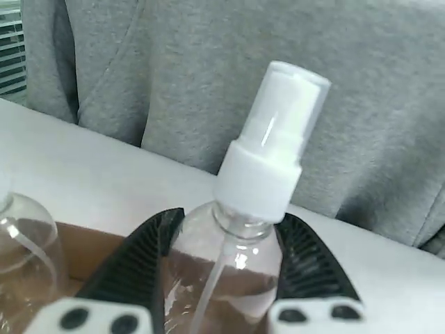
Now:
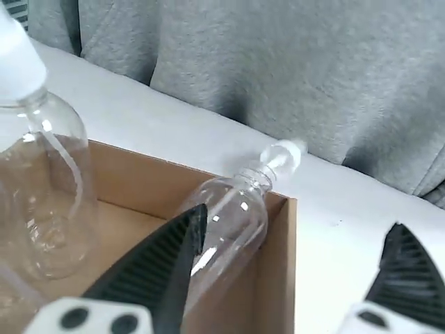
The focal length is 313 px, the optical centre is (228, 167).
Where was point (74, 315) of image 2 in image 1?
on the gripper
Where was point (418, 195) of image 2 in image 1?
[419, 244]
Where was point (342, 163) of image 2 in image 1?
[336, 216]
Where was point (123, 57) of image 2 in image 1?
[115, 115]
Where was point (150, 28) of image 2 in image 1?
[141, 89]
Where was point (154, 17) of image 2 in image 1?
[144, 79]
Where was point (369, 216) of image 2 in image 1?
[371, 271]
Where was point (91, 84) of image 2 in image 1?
[83, 144]
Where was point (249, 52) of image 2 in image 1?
[238, 109]
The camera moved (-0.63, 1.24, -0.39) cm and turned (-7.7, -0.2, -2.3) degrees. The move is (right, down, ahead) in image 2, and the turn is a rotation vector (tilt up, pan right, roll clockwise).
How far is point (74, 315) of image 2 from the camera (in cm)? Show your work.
Same point in image 1: it moves with the camera, so can't triangulate
Depth ≈ 7.1 cm
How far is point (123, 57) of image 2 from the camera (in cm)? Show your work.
Same point in image 1: (115, 115)
Lens distortion: small
With the camera's turn undone = (115, 115) rotated by (7.7, 0.2, 2.3) degrees = (116, 66)
Shift in y = 66 − 57 = 9 px, too small to triangulate
Depth ≈ 35.2 cm
